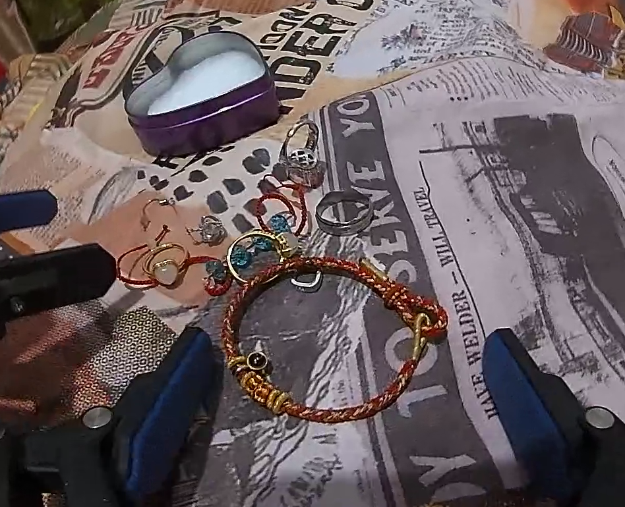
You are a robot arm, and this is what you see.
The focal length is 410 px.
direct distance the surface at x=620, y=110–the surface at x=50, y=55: 110.8 centimetres
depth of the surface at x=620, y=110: 18.9 centimetres
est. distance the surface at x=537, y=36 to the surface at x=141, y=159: 34.1 centimetres
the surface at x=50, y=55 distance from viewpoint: 77.3 centimetres
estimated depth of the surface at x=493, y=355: 10.1 centimetres
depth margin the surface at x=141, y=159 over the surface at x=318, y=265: 11.3 centimetres
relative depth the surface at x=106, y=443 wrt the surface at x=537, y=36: -21.7 centimetres
